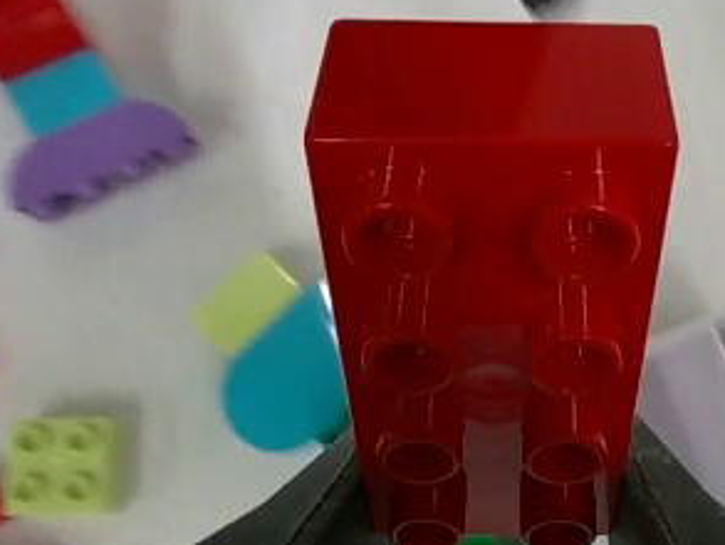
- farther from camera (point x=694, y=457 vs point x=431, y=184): Point x=694, y=457.
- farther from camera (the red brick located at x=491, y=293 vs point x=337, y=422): Point x=337, y=422.
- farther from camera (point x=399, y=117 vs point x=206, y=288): Point x=206, y=288.
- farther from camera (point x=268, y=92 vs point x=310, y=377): Point x=268, y=92.
